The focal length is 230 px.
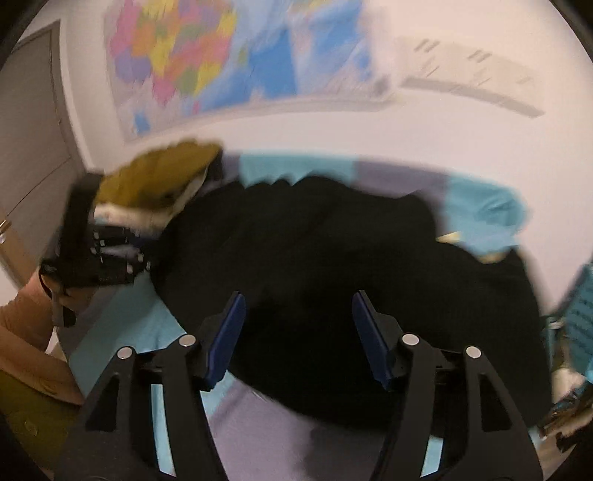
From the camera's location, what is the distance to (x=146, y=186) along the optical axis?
1.147 feet

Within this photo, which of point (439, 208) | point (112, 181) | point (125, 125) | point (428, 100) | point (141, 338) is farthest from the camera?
point (125, 125)

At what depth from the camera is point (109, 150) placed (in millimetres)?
796

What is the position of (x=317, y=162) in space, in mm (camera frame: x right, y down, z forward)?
(37, -142, 401)

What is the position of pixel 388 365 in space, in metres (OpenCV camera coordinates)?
(0.030, 0.041, 0.063)

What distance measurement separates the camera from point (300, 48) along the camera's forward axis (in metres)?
0.280

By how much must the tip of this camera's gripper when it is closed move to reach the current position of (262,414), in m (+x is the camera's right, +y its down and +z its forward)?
(-0.028, 0.101, 0.010)

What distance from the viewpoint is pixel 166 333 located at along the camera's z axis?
0.687 ft

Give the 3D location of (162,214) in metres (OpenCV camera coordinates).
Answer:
(-0.247, -0.047, 0.369)

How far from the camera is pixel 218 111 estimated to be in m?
0.432

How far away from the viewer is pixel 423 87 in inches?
9.58

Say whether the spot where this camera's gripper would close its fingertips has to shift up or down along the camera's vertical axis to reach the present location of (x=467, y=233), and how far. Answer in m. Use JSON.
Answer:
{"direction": "up", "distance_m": 0.045}

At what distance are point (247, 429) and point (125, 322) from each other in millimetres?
212

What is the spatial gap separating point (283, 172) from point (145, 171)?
284 millimetres

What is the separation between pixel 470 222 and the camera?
274 mm

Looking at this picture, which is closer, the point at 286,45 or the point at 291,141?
the point at 286,45

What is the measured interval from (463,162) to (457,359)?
0.349 m

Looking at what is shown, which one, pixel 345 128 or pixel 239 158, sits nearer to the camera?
pixel 345 128

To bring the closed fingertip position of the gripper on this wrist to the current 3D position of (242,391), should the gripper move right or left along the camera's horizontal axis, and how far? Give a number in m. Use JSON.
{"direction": "left", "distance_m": 0.047}

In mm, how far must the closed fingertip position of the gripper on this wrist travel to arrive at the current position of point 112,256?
248

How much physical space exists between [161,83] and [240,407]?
0.705m

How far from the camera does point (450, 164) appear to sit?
296 mm

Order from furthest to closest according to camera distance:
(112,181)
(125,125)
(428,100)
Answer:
1. (125,125)
2. (112,181)
3. (428,100)

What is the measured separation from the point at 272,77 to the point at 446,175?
0.345 m

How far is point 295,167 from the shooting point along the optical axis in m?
0.417

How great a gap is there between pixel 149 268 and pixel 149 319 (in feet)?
0.218

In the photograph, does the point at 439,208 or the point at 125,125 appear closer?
the point at 439,208
